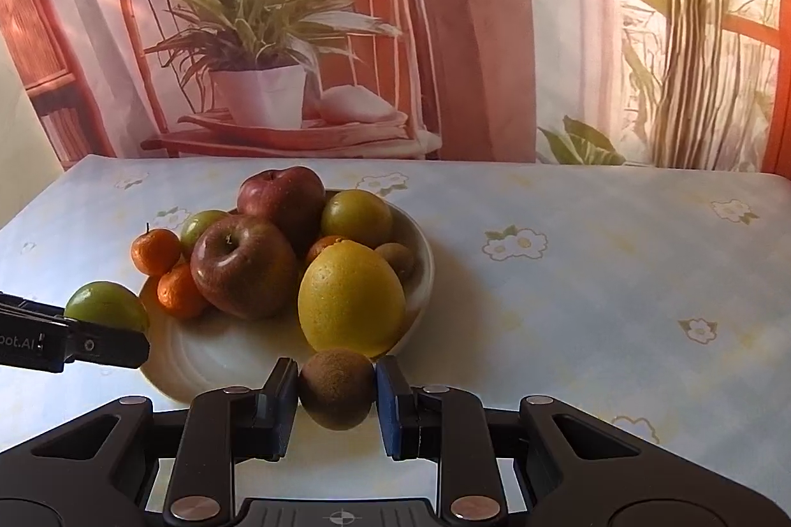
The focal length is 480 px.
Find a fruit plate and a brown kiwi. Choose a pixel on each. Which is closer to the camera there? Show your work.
Fruit plate: pixel (215, 351), depth ≈ 28.8 cm
Brown kiwi: pixel (338, 380), depth ≈ 12.4 cm
Comparison: 12.4 < 28.8
Closer to the camera: brown kiwi
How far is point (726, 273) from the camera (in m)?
0.242
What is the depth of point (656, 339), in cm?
22.4
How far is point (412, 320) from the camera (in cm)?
24.4
